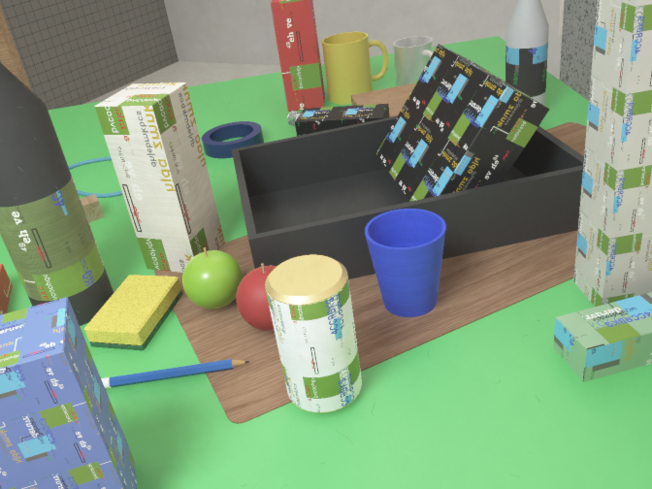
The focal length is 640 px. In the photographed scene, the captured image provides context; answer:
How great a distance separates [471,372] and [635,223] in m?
0.19

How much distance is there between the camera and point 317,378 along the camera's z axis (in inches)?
20.43

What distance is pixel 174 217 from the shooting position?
2.367 feet

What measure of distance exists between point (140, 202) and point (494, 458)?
1.521 feet

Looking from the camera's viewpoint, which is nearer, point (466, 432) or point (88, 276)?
point (466, 432)

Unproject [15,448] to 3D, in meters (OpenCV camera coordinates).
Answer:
(-0.201, 0.132, 0.405)

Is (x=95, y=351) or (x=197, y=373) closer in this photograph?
(x=197, y=373)

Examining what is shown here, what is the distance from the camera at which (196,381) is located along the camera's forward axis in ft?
1.96

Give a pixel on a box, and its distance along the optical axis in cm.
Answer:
[458,129], 72.4 cm

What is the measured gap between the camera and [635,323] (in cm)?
54.2

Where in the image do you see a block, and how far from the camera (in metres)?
(92, 208), 0.913 metres

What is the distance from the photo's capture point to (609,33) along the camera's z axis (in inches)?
20.09

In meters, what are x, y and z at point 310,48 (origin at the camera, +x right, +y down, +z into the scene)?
(-0.027, -0.351, 1.154)

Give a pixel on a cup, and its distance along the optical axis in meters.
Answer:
[407,266], 0.598 meters

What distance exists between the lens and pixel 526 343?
590 millimetres

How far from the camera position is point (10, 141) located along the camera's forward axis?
0.59 m

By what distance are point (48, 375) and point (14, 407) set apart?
0.03m

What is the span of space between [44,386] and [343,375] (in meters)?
0.23

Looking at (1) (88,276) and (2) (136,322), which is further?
(1) (88,276)

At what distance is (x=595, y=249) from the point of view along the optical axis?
1.967 ft
